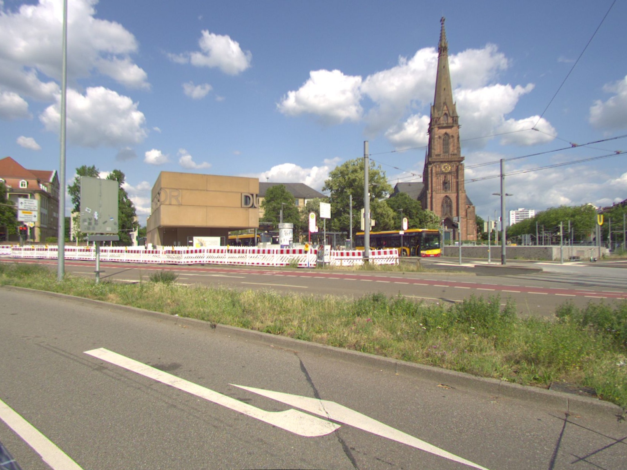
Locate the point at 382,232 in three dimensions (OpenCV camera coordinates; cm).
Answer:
(759, -24, 4446)

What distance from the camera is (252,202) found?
1466 inches

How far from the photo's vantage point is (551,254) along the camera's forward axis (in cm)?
3812

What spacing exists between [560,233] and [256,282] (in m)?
30.4

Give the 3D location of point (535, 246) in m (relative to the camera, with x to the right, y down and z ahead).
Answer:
(21.38, 1.11, 39.63)

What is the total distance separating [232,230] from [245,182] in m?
5.96

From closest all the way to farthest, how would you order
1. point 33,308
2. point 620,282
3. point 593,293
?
point 33,308, point 593,293, point 620,282

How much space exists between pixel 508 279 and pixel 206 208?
1017 inches

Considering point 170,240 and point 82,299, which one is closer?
point 82,299

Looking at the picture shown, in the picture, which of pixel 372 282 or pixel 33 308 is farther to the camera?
pixel 372 282

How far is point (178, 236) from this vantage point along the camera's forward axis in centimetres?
3735

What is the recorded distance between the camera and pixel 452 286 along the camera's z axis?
13.4m

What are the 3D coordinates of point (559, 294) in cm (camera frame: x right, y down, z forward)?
(701, 165, 1177)

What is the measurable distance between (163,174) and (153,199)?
9.21 meters

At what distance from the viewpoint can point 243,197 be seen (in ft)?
121

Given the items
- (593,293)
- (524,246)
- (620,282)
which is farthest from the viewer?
(524,246)

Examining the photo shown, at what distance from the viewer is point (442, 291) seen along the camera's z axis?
39.9 ft

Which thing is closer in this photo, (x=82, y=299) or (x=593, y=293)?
(x=82, y=299)

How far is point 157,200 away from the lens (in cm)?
3658

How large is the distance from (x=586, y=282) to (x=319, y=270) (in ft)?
35.8

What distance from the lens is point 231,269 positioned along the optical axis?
71.8 feet

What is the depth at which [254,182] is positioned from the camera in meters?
37.4

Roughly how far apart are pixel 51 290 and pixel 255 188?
28022 mm
